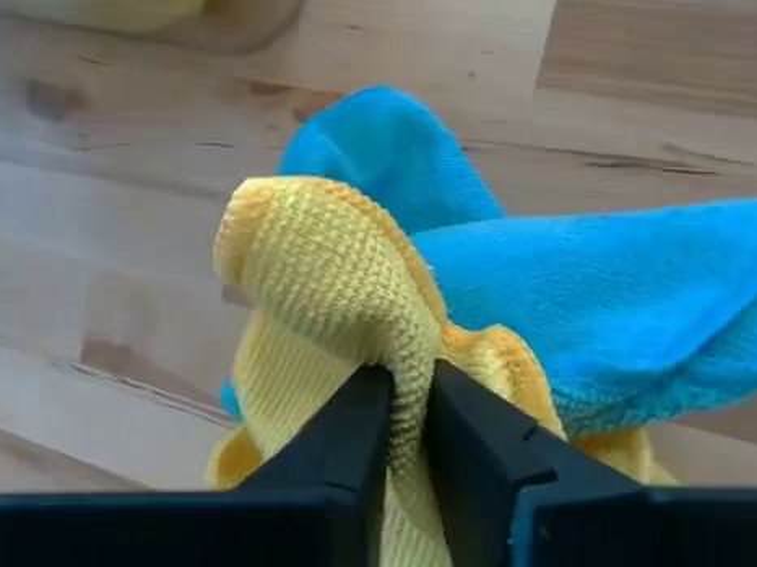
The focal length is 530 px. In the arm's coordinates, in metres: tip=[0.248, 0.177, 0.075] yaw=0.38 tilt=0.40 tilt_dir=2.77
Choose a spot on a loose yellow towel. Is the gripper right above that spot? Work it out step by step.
Loose yellow towel: pixel (320, 291)
Going straight down, the gripper lands at: (461, 322)
Offset right in the picture ≈ -0.015 m
Offset up in the picture ≈ 0.019 m
Picture right, in the arm's axes = (cos(yaw), sin(yaw)) = (cos(0.38), sin(0.38)) = (0.929, 0.371)
Picture up, in the arm's axes = (-sin(yaw), cos(yaw)) = (-0.371, 0.929)
Move = offset right × picture right + offset up × picture up = -0.015 × (0.929, 0.371) + 0.019 × (-0.371, 0.929) = (-0.021, 0.012) m
Goal = tip + move = (0.248, 0.177) + (-0.021, 0.012) = (0.227, 0.189) m
Length of the move = √((-0.021)² + 0.012²) = 0.024 m
Lined up (within 0.02 m)? 0.024 ≥ 0.02, so no
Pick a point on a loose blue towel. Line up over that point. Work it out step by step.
Loose blue towel: pixel (611, 307)
Going straight down, the gripper lands at: (461, 322)
Offset right in the picture ≈ 0.047 m
Offset up in the picture ≈ 0.009 m
Picture right, in the arm's axes = (cos(yaw), sin(yaw)) = (cos(0.38), sin(0.38)) = (0.929, 0.371)
Picture up, in the arm's axes = (-sin(yaw), cos(yaw)) = (-0.371, 0.929)
Move = offset right × picture right + offset up × picture up = 0.047 × (0.929, 0.371) + 0.009 × (-0.371, 0.929) = (0.040, 0.026) m
Goal = tip + move = (0.248, 0.177) + (0.040, 0.026) = (0.288, 0.203) m
Length of the move = √(0.040² + 0.026²) = 0.048 m
Already lined up (within 0.02 m)? 0.048 ≥ 0.02, so no
